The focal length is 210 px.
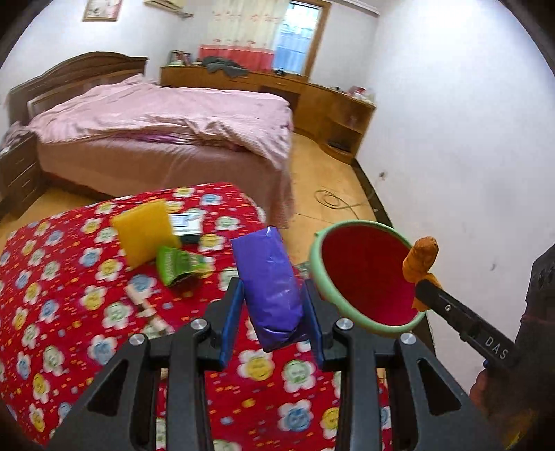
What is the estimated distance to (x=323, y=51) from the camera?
237.4cm

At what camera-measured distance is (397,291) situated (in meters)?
0.400

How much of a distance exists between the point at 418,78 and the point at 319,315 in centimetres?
198.8

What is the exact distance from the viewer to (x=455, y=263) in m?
0.741

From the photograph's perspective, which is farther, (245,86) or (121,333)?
(245,86)

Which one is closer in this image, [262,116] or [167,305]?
[167,305]

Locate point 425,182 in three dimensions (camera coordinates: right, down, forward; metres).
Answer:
(0.945, -0.294, 1.080)

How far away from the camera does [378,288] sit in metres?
0.455

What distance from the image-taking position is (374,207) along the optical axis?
1.686 metres

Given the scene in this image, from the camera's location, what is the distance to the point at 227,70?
7.864 feet

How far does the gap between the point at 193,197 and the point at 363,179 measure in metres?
1.997

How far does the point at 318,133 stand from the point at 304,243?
214.9 centimetres

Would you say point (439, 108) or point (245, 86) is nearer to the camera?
point (439, 108)

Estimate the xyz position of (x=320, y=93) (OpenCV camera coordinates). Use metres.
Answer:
(0.614, -1.837, 2.430)

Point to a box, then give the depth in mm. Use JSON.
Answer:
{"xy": [187, 225], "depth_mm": 300}

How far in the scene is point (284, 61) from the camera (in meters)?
2.655

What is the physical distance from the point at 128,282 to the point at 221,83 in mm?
3249

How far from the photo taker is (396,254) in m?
0.403
